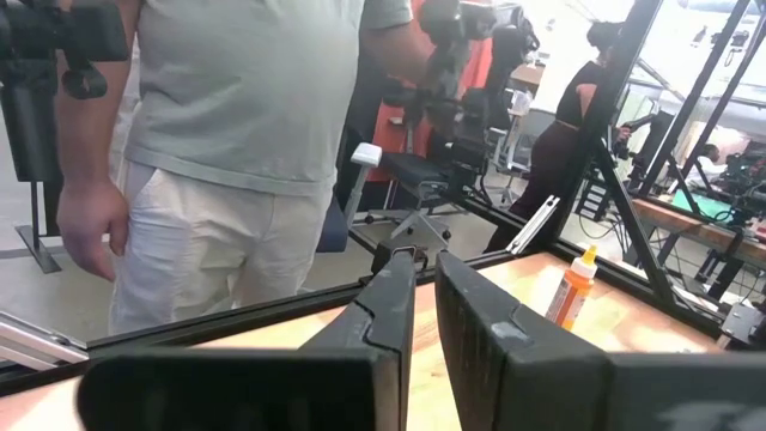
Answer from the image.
The grey shirt located at (248, 60) won't move. To reach it, does the orange bottle located at (576, 285) go up or down in the image? up
In the photo, does the orange bottle located at (576, 285) sit to the right or to the left of the fingertips? right
Considering only horizontal position, should the grey shirt located at (248, 60) be moved right or left to be centred in the frame? right
